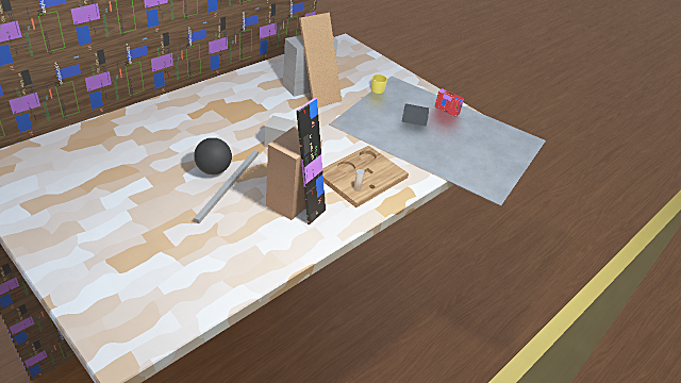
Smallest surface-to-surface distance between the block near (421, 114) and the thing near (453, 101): 4.4 cm
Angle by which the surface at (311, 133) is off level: 79°
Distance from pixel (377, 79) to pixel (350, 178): 35.5 cm
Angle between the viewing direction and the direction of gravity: 49°
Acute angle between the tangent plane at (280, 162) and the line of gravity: 0°
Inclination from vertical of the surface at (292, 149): 89°
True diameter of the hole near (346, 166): 3.4 cm
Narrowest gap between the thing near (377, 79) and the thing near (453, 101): 11.9 cm
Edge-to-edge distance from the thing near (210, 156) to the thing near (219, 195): 1.4 cm
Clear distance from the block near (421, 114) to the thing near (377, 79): 7.9 cm
